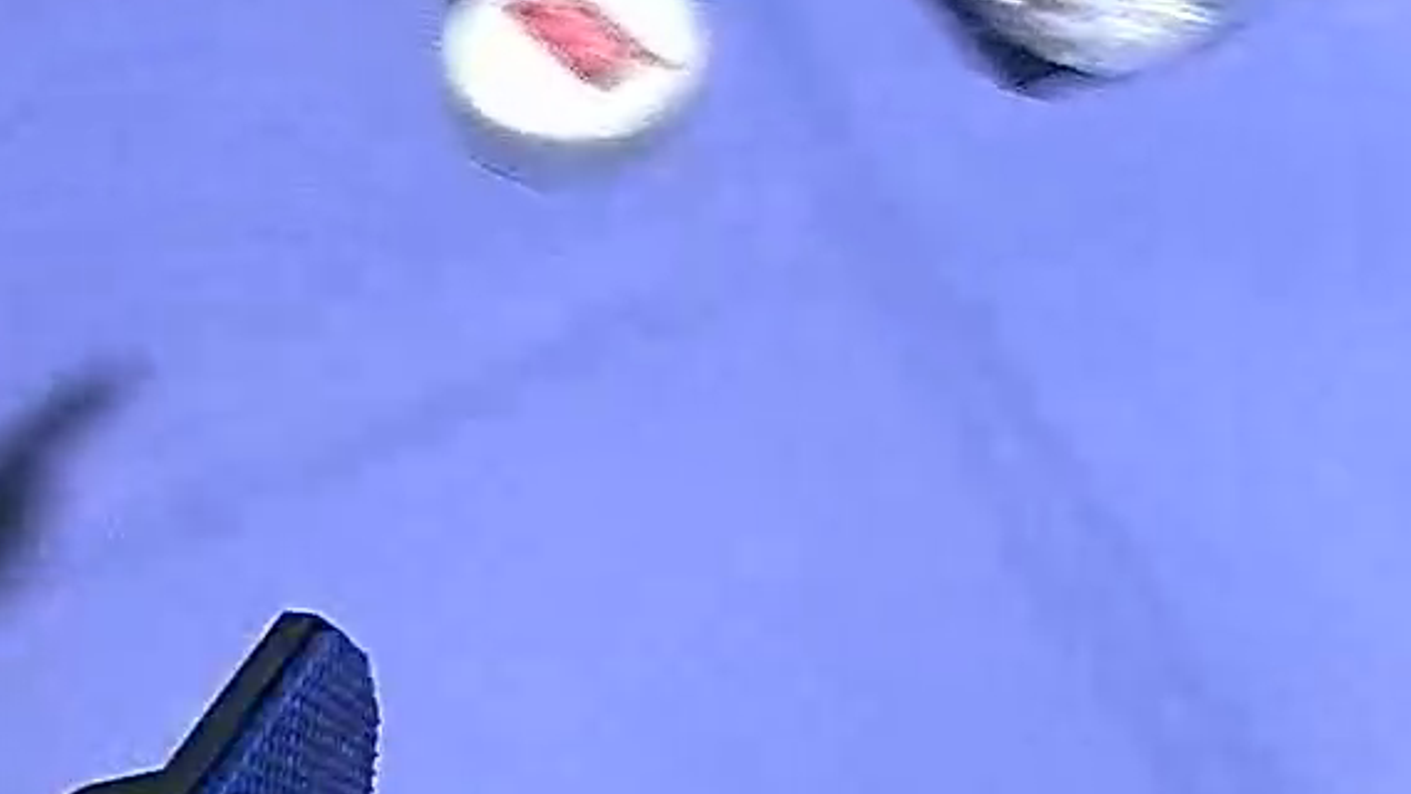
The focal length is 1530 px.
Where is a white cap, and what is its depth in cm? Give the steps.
Position in the image: (566, 65)
Endpoints: (447, 91), (702, 27)
Span in pixels = √((702 − 447)² + (91 − 27)²) = 263 px
Actual span ≈ 4.0 cm
Depth = focal length × actual span ÷ span in pixels = 1530 × 4.0 ÷ 263 = 23.3 cm
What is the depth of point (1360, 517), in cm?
20.0
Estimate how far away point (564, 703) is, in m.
0.175
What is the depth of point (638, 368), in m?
0.205
